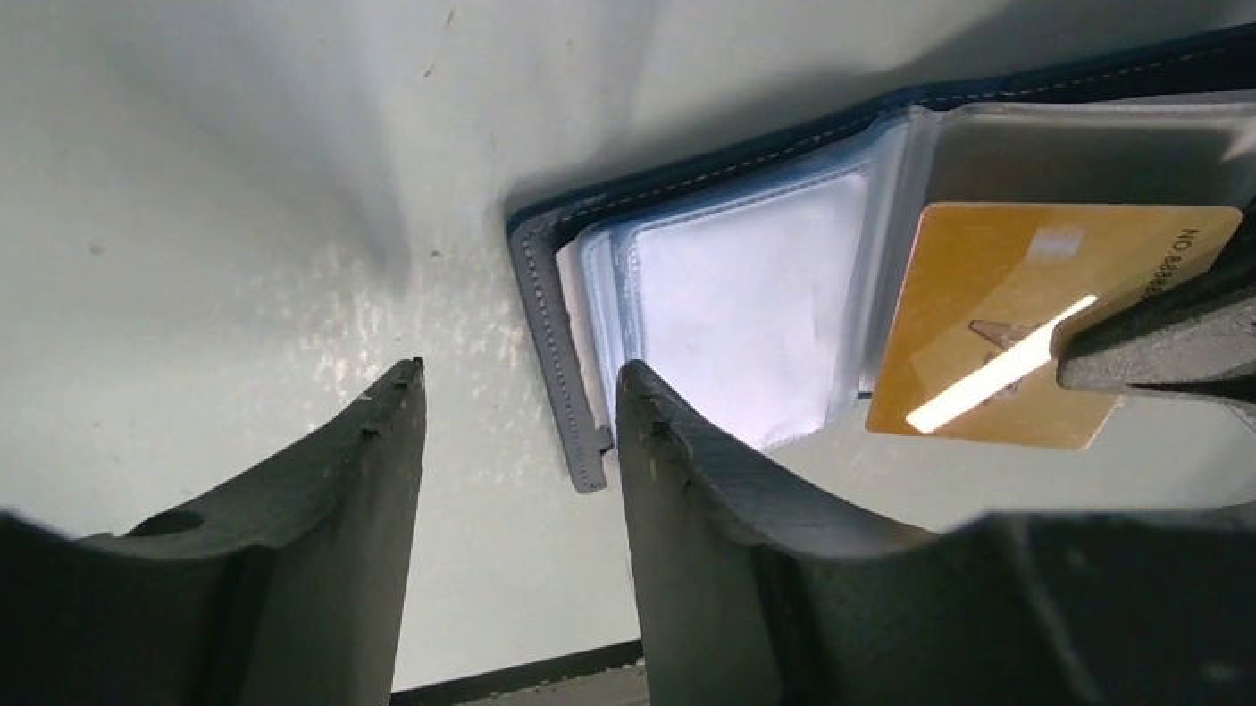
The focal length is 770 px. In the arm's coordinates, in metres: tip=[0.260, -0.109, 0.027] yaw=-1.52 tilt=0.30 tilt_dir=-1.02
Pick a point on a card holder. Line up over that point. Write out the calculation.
Card holder: pixel (1224, 61)
Going straight down, the gripper lands at: (495, 310)
Error right in the picture ≈ 0.159 m
Error up in the picture ≈ 0.038 m
Picture right, in the arm's axes = (cos(yaw), sin(yaw)) = (cos(-1.52), sin(-1.52)) = (0.051, -0.999)
Picture up, in the arm's axes = (-sin(yaw), cos(yaw)) = (0.999, 0.051)
Move = error right · picture right + error up · picture up = 0.159 · (0.051, -0.999) + 0.038 · (0.999, 0.051) = (0.046, -0.157) m
Goal = tip + move = (0.260, -0.109) + (0.046, -0.157) = (0.306, -0.266) m
Length of the move = √(0.046² + (-0.157)²) = 0.164 m
Lined up already (within 0.02 m)? 0.164 ≥ 0.02, so no
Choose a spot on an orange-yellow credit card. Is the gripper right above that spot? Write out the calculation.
Orange-yellow credit card: pixel (1024, 272)
Going straight down, the gripper lands at: (495, 310)
Error right in the picture ≈ 0.109 m
Error up in the picture ≈ 0.005 m
Picture right, in the arm's axes = (cos(yaw), sin(yaw)) = (cos(-1.52), sin(-1.52)) = (0.051, -0.999)
Picture up, in the arm's axes = (-sin(yaw), cos(yaw)) = (0.999, 0.051)
Move = error right · picture right + error up · picture up = 0.109 · (0.051, -0.999) + 0.005 · (0.999, 0.051) = (0.011, -0.109) m
Goal = tip + move = (0.260, -0.109) + (0.011, -0.109) = (0.271, -0.218) m
Length of the move = √(0.011² + (-0.109)²) = 0.110 m
Lined up (within 0.02 m)? 0.110 ≥ 0.02, so no
